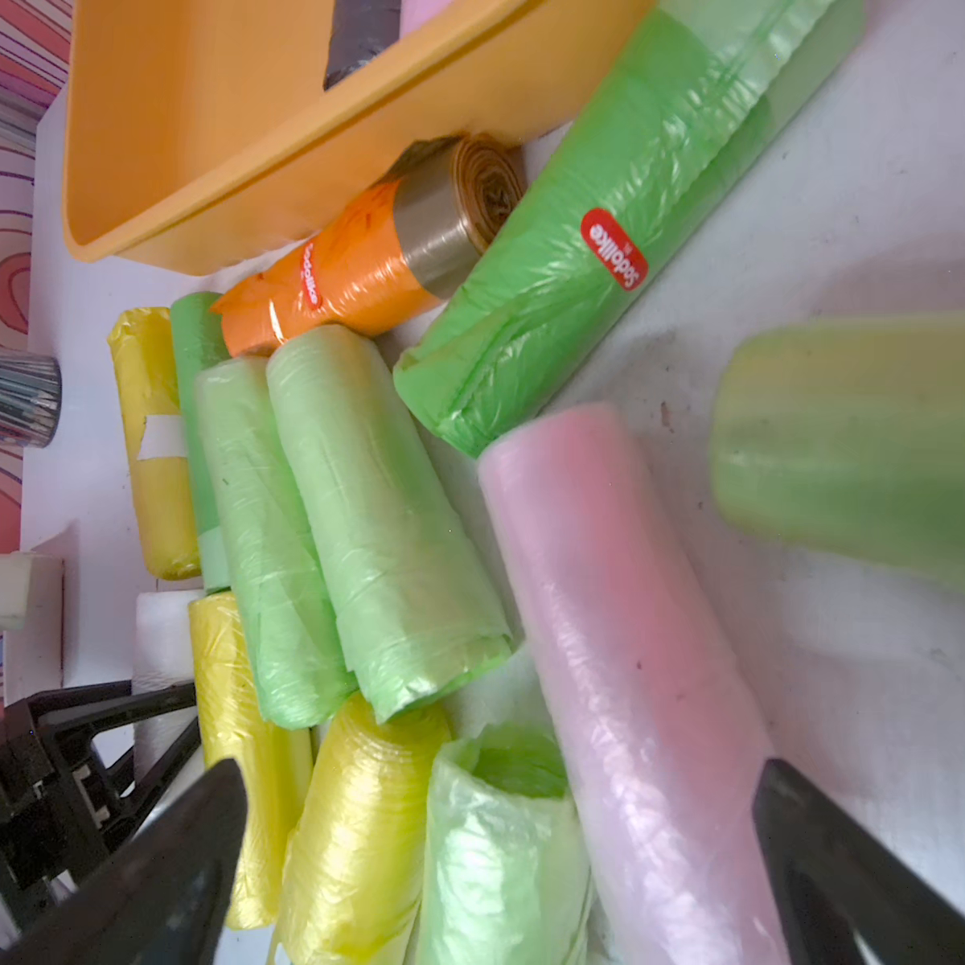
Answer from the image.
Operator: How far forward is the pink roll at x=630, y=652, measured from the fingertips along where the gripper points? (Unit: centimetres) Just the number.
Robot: 3.7
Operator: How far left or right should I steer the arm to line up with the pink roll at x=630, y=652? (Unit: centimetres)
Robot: right by 3.1
